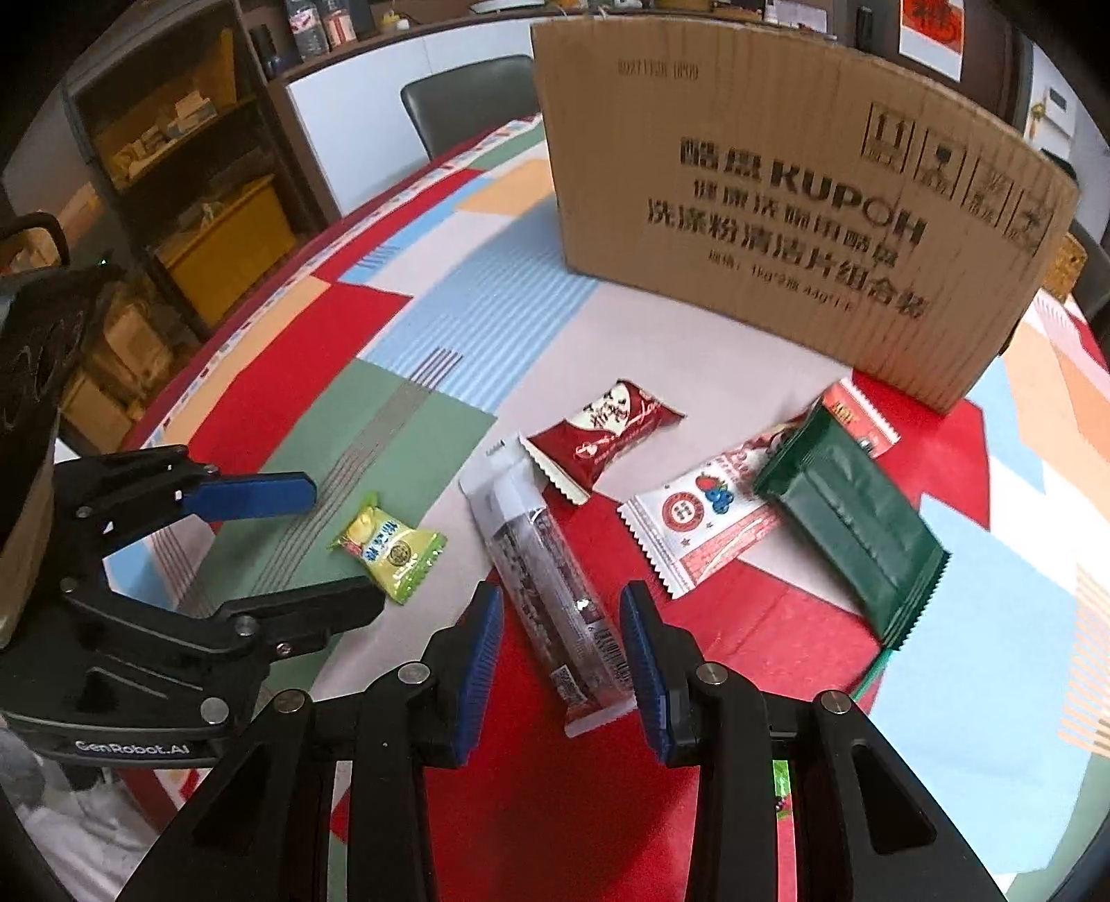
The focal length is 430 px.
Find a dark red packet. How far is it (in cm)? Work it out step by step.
Pixel: (603, 438)
Opposite edges: (547, 477), (645, 392)
Size in pixels = √((645 − 547)² + (477 − 392)²) = 130 px
True size ≈ 5.0 cm
Depth = focal length × true size / size in pixels = 430 × 5.0 / 130 = 16.5 cm
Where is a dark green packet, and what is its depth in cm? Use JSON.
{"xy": [855, 529], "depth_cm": 12.3}
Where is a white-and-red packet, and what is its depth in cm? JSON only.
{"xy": [720, 514], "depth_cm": 14.0}
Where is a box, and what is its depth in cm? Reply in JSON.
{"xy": [786, 202], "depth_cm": 12.6}
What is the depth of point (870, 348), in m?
0.157
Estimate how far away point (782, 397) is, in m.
0.171
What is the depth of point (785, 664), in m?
0.121
